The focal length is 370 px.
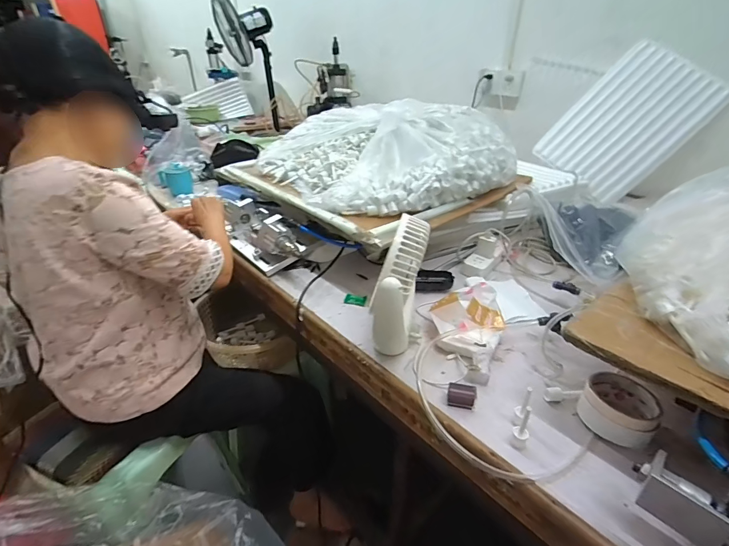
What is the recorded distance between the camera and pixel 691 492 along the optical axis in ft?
1.158

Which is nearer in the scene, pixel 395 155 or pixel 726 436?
pixel 726 436

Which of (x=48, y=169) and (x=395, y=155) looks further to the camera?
(x=395, y=155)

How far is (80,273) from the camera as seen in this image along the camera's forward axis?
1.959ft

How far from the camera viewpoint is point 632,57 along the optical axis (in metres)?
1.154

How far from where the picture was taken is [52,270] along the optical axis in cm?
58.1

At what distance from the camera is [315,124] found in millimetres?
1211

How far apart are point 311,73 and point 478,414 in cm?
217.1

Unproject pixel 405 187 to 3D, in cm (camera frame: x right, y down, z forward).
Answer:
(8.8, -18.2, 79.6)

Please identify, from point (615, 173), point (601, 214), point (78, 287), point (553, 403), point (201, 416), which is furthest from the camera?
point (615, 173)

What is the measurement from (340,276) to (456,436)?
48.0cm

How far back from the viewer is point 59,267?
583 mm

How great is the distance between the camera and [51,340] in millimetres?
635

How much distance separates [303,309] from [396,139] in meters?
0.511

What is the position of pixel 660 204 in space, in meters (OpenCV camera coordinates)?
(0.469, -0.109, 0.593)

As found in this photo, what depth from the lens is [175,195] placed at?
49.65 inches

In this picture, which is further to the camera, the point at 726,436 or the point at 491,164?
the point at 491,164

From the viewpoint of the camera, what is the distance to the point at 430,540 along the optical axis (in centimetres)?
94.6

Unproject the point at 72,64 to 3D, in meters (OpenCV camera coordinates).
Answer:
(-0.492, -0.352, 0.631)

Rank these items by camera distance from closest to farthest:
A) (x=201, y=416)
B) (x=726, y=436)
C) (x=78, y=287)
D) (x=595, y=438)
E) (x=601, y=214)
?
(x=726, y=436) → (x=595, y=438) → (x=78, y=287) → (x=201, y=416) → (x=601, y=214)

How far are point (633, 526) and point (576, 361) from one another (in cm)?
25.6

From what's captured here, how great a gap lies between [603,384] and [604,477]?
141mm

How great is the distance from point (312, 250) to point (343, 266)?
88mm
